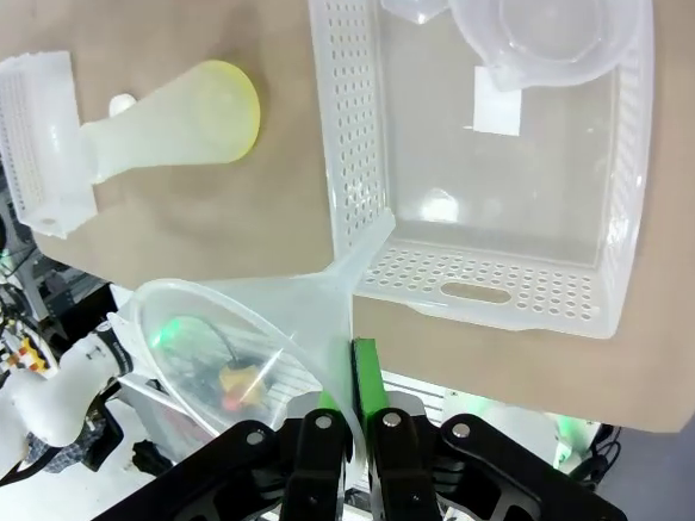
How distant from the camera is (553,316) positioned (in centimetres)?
28.1

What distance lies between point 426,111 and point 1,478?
948 millimetres

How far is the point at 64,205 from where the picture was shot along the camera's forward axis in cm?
54.3

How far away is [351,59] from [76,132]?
1.569ft

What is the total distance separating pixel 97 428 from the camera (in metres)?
2.339

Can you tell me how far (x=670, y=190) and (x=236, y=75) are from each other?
1.265 ft

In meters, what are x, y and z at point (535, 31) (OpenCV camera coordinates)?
(0.138, -0.166, 0.262)

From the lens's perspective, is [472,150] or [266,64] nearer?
[472,150]

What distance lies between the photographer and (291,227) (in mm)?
442

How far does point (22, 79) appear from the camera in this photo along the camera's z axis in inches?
21.85

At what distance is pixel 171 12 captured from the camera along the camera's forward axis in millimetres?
386

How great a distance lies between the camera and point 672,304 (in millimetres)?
294

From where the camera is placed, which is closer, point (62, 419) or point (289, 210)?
point (289, 210)

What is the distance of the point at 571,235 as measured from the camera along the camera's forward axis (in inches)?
12.46

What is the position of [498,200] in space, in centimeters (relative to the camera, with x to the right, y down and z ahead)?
(12.3, -4.8, 33.4)

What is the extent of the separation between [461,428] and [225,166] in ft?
1.334

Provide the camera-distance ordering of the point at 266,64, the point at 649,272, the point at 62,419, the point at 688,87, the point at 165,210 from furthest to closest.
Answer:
the point at 62,419 > the point at 165,210 > the point at 266,64 > the point at 649,272 > the point at 688,87

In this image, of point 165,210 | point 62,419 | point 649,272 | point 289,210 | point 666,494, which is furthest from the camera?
point 666,494

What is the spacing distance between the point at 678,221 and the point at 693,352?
13.1 centimetres

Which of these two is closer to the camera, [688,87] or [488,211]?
[688,87]

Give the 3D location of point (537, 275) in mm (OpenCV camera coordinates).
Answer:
(154, 13, 327)

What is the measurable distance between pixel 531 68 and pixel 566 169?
0.268 ft

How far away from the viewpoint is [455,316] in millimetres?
310
